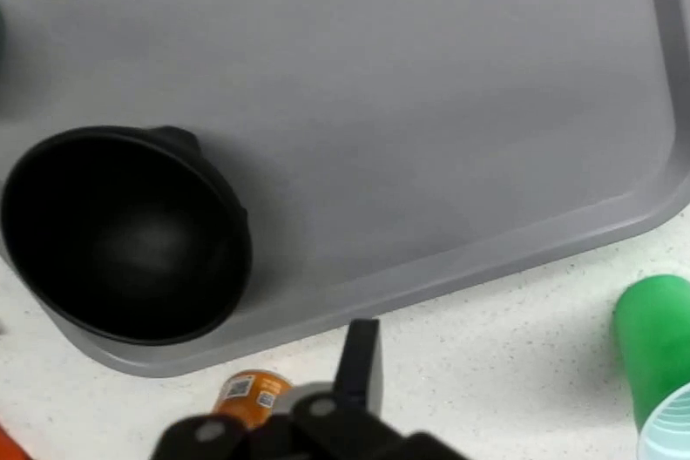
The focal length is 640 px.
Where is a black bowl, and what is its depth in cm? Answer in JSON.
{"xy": [128, 236], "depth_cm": 36.7}
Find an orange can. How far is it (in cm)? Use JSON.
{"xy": [252, 396], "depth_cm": 41.6}
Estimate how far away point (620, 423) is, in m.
0.468
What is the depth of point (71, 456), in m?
0.484
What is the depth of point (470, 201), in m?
0.377
